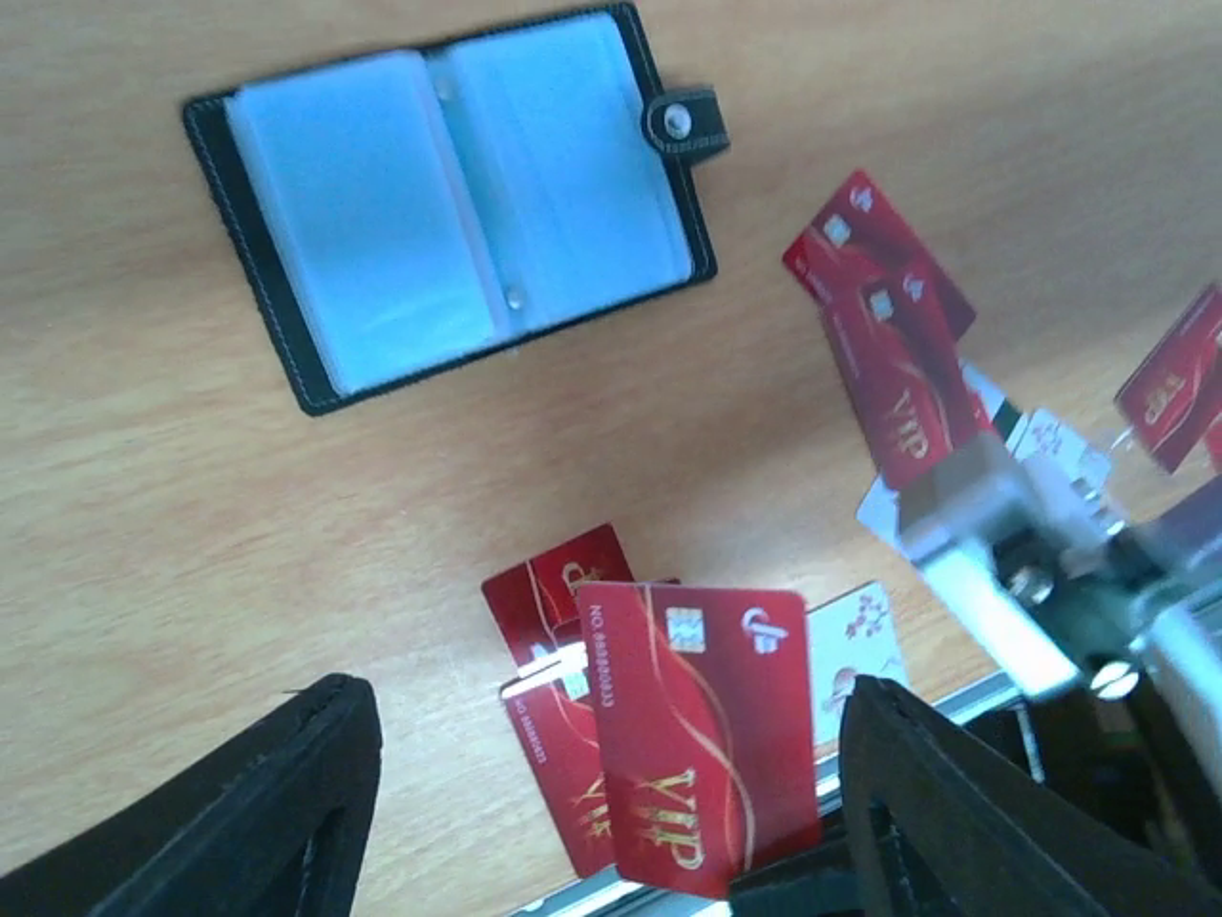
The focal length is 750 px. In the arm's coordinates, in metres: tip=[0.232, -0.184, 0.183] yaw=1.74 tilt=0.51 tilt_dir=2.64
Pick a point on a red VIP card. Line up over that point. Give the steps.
Red VIP card: pixel (1169, 400)
Spot straight below the gripper: (447, 521)
Gap right in the image: about 0.345 m
Gap up in the image: about 0.047 m
Image right, in the arm's axes = (cos(yaw), sin(yaw)) = (cos(1.74), sin(1.74)) = (-0.168, 0.986)
Image up, in the arm's axes = (-sin(yaw), cos(yaw)) = (-0.986, -0.168)
Move = gap right * image right + gap up * image up = 0.345 * (-0.168, 0.986) + 0.047 * (-0.986, -0.168) = (-0.104, 0.332) m
Target = tip + move = (0.232, -0.184) + (-0.104, 0.332) = (0.128, 0.148) m
Distance to move = sqrt((-0.104)^2 + 0.332^2) = 0.348 m
Already lined up (within 0.02 m)? 0.348 >= 0.02, so no
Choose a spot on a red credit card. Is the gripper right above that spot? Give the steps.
Red credit card: pixel (697, 669)
Spot straight below the gripper: (447, 521)
Gap right in the image: about 0.042 m
Gap up in the image: about -0.019 m
Image right, in the arm's axes = (cos(yaw), sin(yaw)) = (cos(1.74), sin(1.74)) = (-0.168, 0.986)
Image up, in the arm's axes = (-sin(yaw), cos(yaw)) = (-0.986, -0.168)
Move = gap right * image right + gap up * image up = 0.042 * (-0.168, 0.986) + (-0.019) * (-0.986, -0.168) = (0.012, 0.045) m
Target = tip + move = (0.232, -0.184) + (0.012, 0.045) = (0.244, -0.139) m
Distance to move = sqrt(0.012^2 + 0.045^2) = 0.047 m
Lined up (within 0.02 m)? 0.047 >= 0.02, so no
